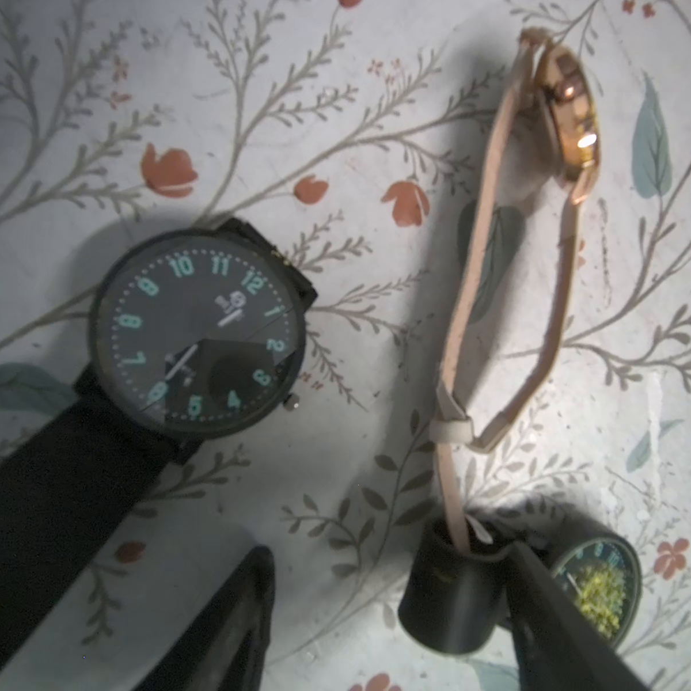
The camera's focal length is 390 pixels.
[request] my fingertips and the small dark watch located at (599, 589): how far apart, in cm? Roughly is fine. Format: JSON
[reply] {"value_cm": 6}
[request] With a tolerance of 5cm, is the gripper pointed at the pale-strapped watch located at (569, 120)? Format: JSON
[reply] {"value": false}
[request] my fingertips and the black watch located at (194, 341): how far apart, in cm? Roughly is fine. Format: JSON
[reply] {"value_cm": 7}
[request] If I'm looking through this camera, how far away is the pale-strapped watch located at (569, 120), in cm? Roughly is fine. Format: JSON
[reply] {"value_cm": 8}
